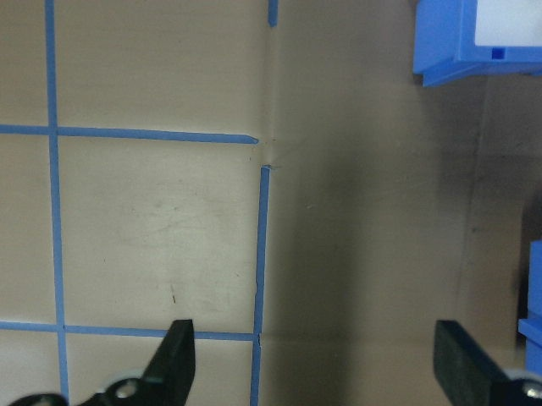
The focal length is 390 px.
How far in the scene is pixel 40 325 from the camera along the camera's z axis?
0.479 m

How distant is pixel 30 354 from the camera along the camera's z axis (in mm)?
486

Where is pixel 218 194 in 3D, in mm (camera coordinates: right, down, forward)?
(-64, -10, 451)

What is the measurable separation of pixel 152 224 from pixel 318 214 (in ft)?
0.632

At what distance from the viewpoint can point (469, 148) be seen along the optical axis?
438mm

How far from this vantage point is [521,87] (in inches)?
16.80

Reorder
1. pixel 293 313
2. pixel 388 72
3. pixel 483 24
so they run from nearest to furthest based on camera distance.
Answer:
pixel 483 24, pixel 388 72, pixel 293 313

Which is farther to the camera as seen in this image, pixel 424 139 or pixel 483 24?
pixel 424 139

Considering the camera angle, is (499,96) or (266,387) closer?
(499,96)

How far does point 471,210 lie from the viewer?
17.69 inches

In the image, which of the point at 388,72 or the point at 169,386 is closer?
the point at 169,386

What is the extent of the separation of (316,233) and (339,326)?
0.119m

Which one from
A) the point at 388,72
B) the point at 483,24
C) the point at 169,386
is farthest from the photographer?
the point at 388,72

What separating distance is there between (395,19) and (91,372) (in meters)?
0.548

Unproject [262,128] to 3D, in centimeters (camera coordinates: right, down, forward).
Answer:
(-1.4, -8.4, 43.8)

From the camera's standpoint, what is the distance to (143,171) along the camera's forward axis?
447 mm

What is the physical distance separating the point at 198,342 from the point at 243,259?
0.397ft

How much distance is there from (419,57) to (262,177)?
0.207 metres

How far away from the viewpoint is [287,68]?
427 mm

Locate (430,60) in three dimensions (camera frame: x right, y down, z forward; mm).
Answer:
(147, -135, 370)

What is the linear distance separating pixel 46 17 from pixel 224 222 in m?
0.295

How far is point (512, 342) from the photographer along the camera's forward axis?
475 mm

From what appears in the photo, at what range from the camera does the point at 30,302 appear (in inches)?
18.69
